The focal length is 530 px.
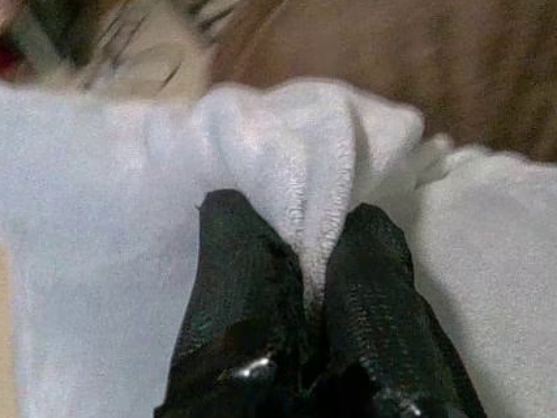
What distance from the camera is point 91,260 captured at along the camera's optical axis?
0.120 metres

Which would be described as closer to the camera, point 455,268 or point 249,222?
point 249,222

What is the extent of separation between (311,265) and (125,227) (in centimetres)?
5.7

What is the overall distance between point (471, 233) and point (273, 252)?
0.066 metres

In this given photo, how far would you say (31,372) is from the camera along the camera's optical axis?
129 mm

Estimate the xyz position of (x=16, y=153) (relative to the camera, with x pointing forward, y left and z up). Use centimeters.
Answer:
(12.7, 6.5, 1.4)

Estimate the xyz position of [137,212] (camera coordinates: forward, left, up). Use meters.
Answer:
(0.115, 0.031, -0.001)

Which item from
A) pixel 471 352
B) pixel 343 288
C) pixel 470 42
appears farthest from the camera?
pixel 470 42

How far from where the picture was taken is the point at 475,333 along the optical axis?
104 mm

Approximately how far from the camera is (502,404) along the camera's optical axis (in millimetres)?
97

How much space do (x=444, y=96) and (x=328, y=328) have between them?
515 millimetres

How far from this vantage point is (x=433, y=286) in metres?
0.109

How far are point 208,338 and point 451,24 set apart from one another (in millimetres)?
514

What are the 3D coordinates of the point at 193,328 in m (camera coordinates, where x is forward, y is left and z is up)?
(0.066, 0.010, -0.015)

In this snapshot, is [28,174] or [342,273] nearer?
[342,273]

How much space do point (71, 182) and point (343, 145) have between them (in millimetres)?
69

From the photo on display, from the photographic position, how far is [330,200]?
0.079 m

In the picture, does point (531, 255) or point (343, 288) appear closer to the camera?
point (343, 288)

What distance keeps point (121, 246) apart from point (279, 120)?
0.046 meters

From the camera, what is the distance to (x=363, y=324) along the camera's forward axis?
0.064m

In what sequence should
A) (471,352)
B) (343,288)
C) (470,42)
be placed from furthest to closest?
(470,42) > (471,352) > (343,288)

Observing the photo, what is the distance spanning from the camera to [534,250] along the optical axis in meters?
0.117

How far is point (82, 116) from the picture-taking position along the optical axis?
127 mm
